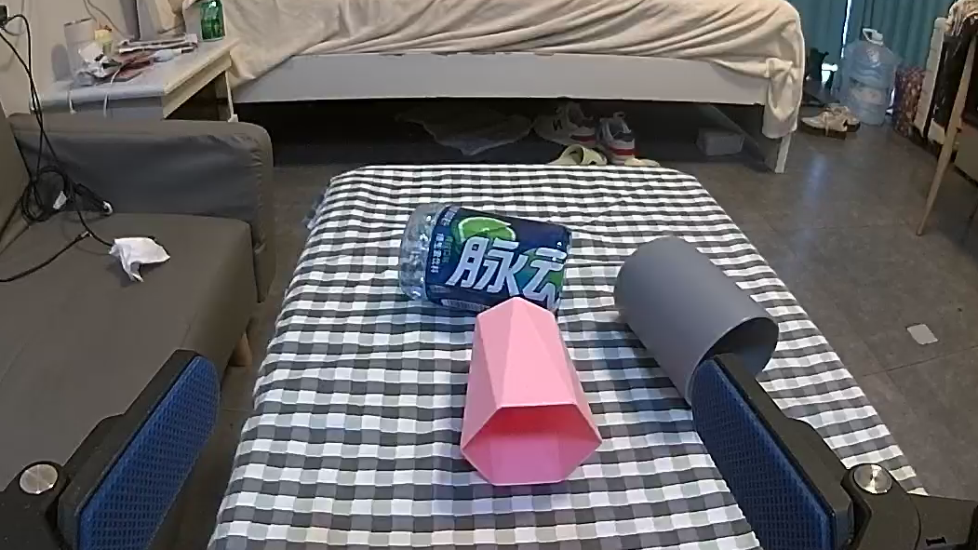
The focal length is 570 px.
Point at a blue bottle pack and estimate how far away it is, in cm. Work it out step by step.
Location: (467, 260)
Opposite edges: (401, 246), (563, 278)
Apparent size = sqrt((563 - 401)**2 + (278 - 246)**2) = 165 px
Actual size ~ 10.8 cm
Depth = focal length * actual size / apparent size = 570 * 10.8 / 165 = 37.3 cm
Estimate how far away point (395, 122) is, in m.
2.068
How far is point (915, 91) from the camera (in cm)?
214.8
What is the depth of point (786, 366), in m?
0.335
